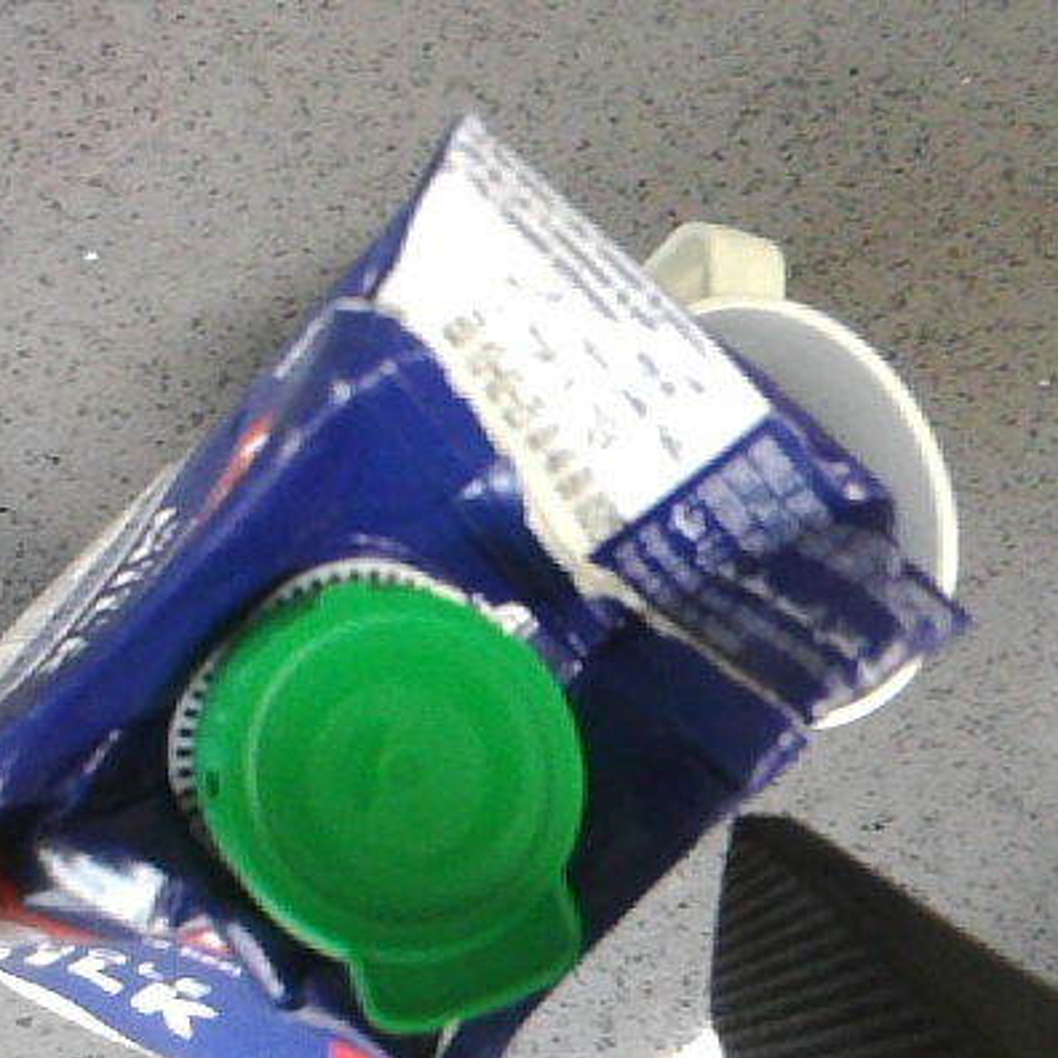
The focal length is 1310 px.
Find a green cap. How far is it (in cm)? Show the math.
Location: (391, 760)
Edge pixels: (305, 600), (507, 1004)
Size in the image = √((507 − 305)² + (1004 − 600)²) = 452 px
Real size ≈ 3.9 cm
Depth = focal length × real size / size in the image = 1310 × 3.9 / 452 = 11.3 cm
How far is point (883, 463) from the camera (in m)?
0.274
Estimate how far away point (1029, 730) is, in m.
0.374
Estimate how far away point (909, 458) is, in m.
0.268
